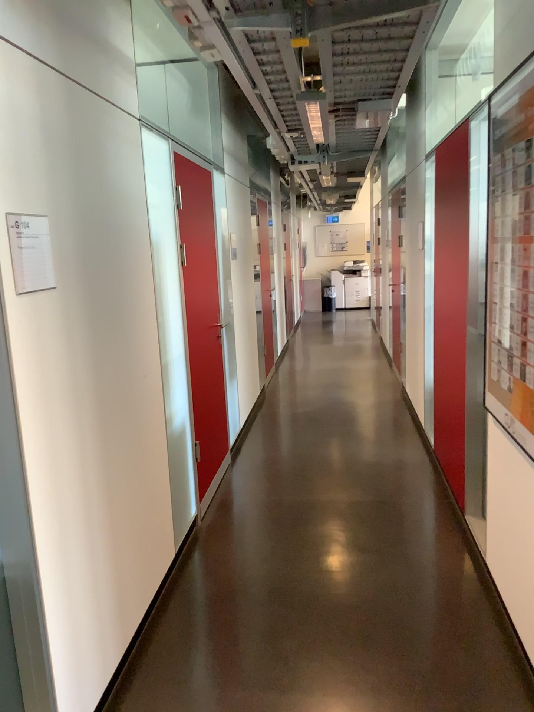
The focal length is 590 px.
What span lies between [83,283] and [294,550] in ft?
6.07

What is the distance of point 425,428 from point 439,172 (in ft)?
6.33

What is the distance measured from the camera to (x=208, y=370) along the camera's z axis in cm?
380

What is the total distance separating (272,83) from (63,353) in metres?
1.68

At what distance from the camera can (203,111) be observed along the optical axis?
4.52 meters

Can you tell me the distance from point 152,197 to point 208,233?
1.12 m

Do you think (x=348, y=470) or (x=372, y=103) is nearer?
(x=372, y=103)

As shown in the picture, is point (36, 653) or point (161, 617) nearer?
point (36, 653)

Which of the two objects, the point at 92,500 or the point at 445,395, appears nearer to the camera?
the point at 92,500

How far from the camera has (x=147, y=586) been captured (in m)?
2.59

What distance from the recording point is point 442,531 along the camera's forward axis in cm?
323

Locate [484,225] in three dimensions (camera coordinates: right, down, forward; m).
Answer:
(0.86, -0.48, 2.33)

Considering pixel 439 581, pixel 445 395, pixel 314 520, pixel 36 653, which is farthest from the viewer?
pixel 445 395

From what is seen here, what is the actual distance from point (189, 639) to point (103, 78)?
2.24 m

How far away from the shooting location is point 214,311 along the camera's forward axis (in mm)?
3957

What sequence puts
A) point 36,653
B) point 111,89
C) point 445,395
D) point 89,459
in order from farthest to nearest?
point 445,395 > point 111,89 > point 89,459 > point 36,653

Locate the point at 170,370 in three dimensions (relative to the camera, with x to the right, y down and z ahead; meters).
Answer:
(-0.48, 0.11, 2.95)

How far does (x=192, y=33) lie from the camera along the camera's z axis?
2.13 m

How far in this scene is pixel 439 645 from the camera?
2330mm

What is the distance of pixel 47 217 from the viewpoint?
68.5 inches

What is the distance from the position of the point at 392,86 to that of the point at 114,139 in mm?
1363

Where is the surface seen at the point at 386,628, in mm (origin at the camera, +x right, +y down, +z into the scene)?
(500, 1160, 2445)

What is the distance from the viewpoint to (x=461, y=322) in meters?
3.27
